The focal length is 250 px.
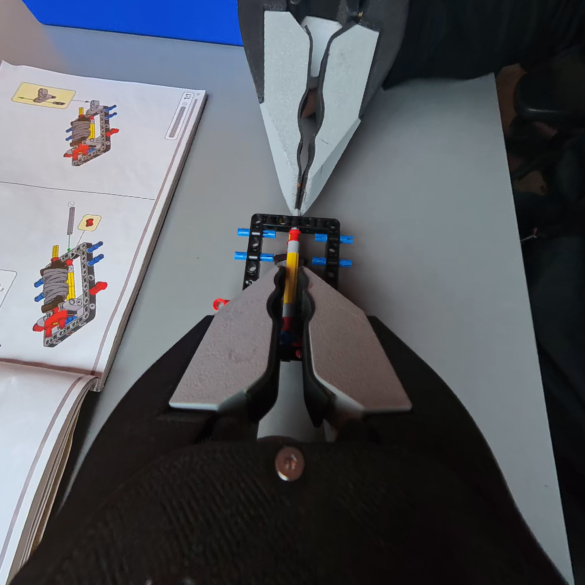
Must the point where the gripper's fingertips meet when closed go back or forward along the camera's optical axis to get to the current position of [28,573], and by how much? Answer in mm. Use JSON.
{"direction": "back", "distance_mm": 112}

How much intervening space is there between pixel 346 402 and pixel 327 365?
0.013m

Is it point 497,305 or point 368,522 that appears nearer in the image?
point 368,522

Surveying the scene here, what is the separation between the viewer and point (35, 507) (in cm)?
11.7

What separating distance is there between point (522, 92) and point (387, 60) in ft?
0.952

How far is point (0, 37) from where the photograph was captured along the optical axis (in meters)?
0.263

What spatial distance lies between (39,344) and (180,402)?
0.155m

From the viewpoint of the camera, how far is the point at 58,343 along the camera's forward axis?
0.504 feet

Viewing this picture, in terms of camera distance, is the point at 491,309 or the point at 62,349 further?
the point at 491,309

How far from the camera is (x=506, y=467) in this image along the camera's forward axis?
0.141 m

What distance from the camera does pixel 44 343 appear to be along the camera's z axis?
6.04 inches

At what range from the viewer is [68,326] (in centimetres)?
15.8

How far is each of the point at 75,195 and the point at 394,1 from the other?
0.799ft

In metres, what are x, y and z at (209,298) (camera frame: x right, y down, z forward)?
(-0.058, 0.004, 0.171)

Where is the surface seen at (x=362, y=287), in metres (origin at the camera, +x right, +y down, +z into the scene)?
(0.051, -0.004, 0.177)

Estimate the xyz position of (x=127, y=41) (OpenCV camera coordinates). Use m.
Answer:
(-0.178, -0.272, 0.266)

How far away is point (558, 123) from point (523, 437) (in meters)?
0.356

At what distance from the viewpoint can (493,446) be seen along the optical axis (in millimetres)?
145

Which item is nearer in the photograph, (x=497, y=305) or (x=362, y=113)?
(x=362, y=113)

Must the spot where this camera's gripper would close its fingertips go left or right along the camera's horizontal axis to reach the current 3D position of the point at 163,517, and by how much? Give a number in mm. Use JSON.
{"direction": "left", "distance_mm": 22}

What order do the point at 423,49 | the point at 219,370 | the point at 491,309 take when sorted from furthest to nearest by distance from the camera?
the point at 423,49, the point at 491,309, the point at 219,370

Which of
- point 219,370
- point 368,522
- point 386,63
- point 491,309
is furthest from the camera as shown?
point 491,309

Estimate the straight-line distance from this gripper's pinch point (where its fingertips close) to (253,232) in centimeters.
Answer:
3.3

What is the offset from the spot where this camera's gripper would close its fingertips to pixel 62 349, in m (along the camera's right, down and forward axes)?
(-0.143, 0.050, 0.000)

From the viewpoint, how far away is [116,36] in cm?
26.9

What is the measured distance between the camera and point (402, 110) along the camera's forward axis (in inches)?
9.43

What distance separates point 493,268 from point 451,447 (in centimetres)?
18.0
